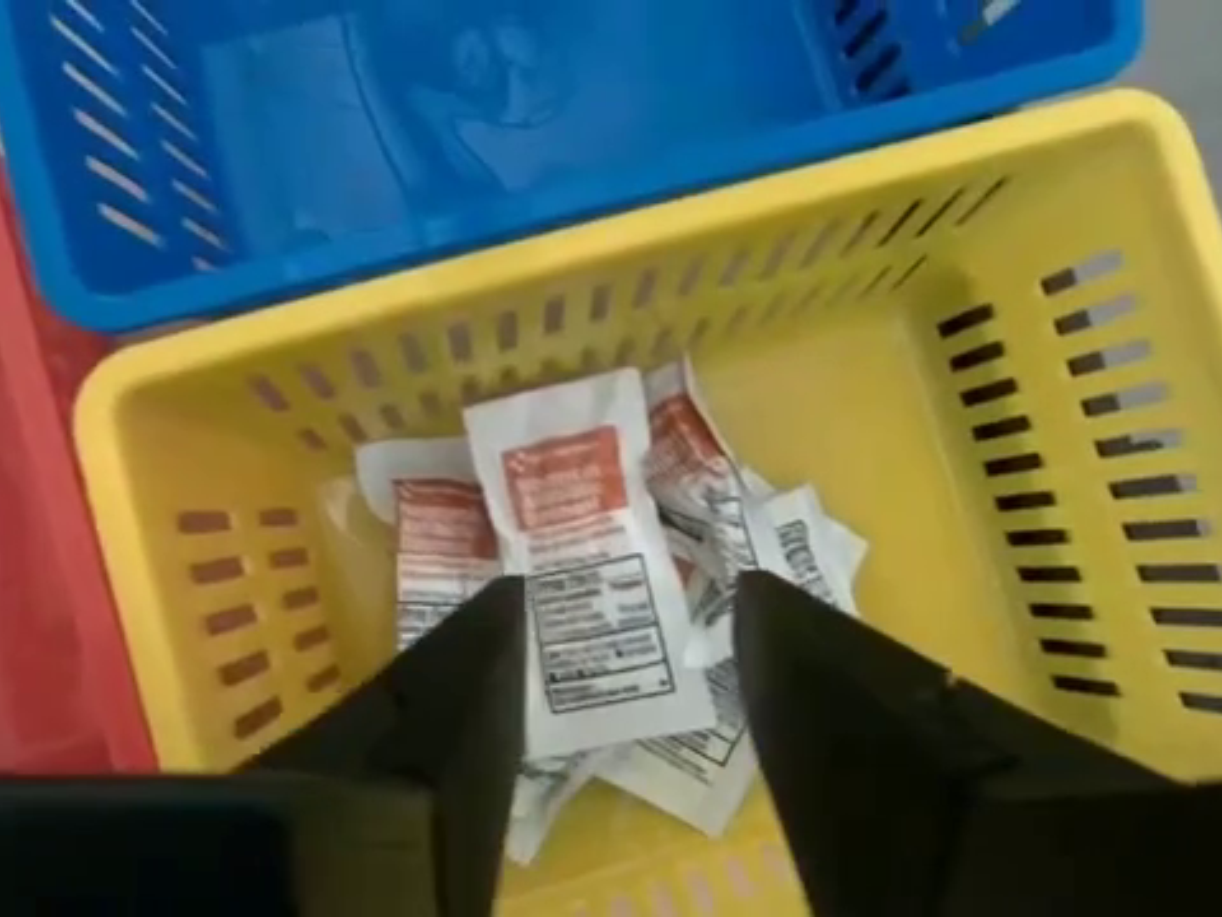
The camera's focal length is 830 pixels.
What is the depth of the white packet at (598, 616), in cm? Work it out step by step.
Actual span ~ 6.0 cm
Edge pixels: (554, 388), (622, 741)
Span in pixels = sqrt((622 - 554)**2 + (741 - 388)**2) = 359 px
Distance from the camera = focal length * actual span / span in pixels = 830 * 6.0 / 359 = 13.9 cm
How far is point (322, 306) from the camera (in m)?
0.101
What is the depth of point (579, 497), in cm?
14.2
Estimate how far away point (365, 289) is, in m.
0.102
